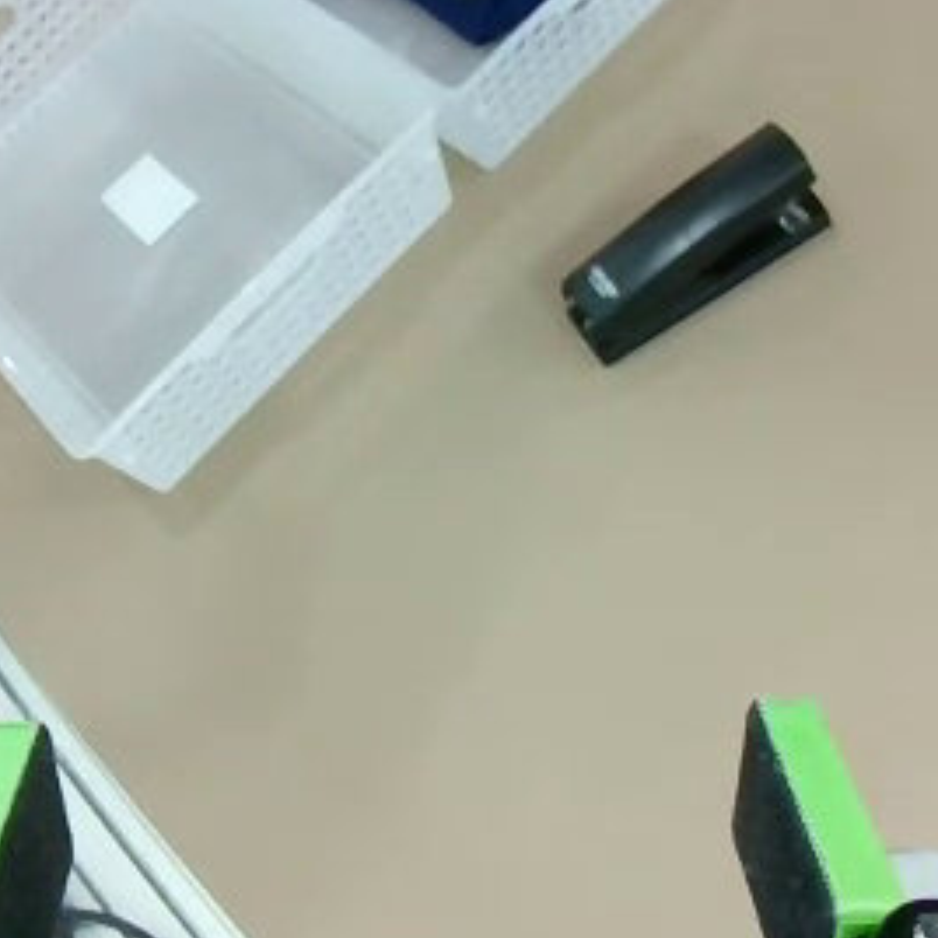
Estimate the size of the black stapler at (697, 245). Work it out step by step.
Actual size ~ 11.6 cm
Edge pixels: (578, 331), (809, 166)
Size in the image = sqrt((809 - 578)**2 + (331 - 166)**2) = 284 px
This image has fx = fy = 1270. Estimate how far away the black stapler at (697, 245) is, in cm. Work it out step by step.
Depth = focal length * actual size / size in the image = 1270 * 11.6 / 284 = 51.9 cm
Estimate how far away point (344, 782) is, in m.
0.49
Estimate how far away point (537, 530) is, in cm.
50.8
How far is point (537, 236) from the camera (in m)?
0.57
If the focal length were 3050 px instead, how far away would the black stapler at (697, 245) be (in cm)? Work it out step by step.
Depth = focal length * actual size / size in the image = 3050 * 11.6 / 284 = 124.6 cm
